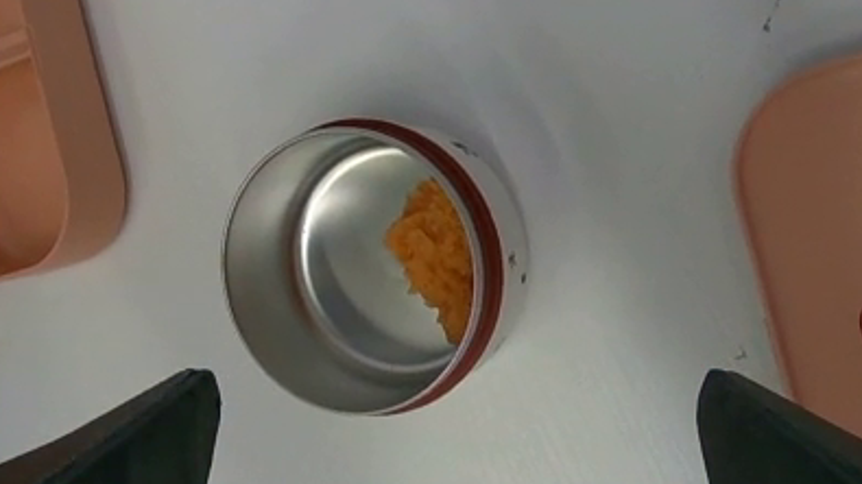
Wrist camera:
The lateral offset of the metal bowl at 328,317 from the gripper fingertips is 5.8cm left.
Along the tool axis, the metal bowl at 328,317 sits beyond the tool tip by 15.0cm.
